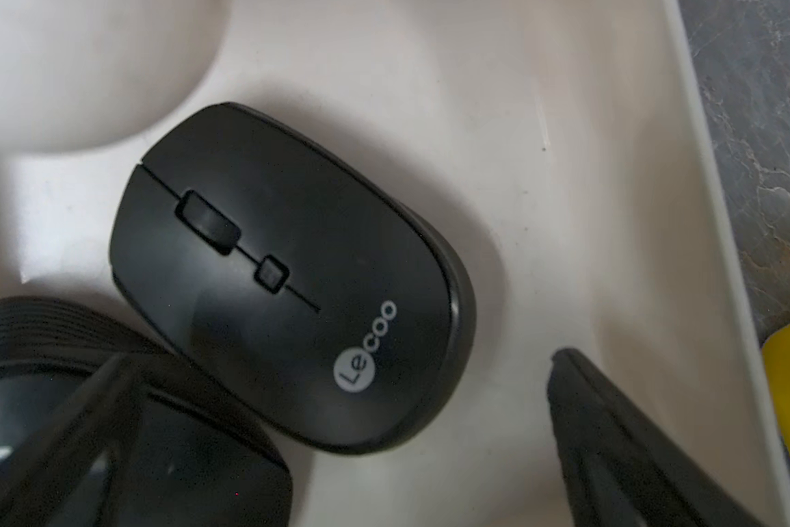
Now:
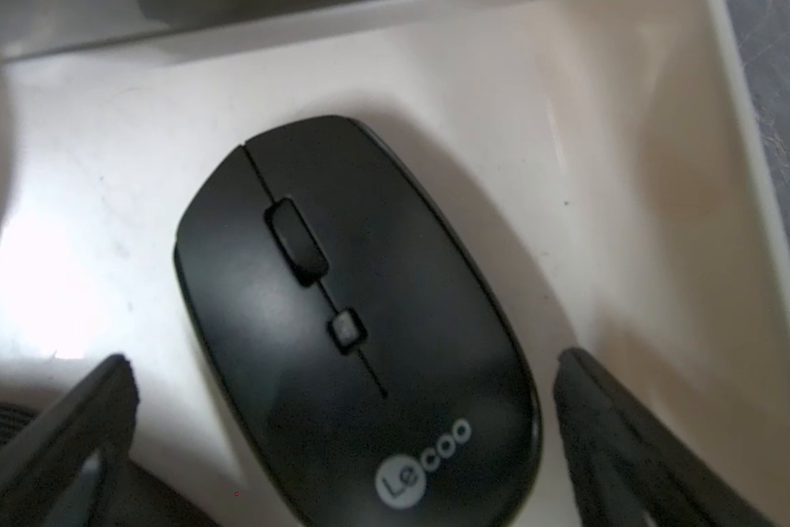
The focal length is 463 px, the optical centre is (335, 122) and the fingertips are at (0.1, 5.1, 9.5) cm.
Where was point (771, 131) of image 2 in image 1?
[720, 109]
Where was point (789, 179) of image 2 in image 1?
[734, 151]
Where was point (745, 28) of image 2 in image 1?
[698, 18]
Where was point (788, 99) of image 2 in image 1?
[734, 81]
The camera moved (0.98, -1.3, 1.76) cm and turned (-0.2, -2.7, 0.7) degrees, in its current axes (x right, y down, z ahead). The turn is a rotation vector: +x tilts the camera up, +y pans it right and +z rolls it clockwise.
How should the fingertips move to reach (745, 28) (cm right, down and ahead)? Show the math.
In image 1: (698, 18)
Lens distortion: small, but non-square pixels can throw off triangulation
Estimated depth ~ 21.6 cm
Right of the camera ~ 19.1 cm
Down from the camera ~ -4.1 cm
From the fingertips = (right, down, depth) - fingertips = (19.1, -4.1, 21.6) - (0.1, 5.1, 9.5) = (19.0, -9.2, 12.1) cm
Would closing now pinch that exact spot? no
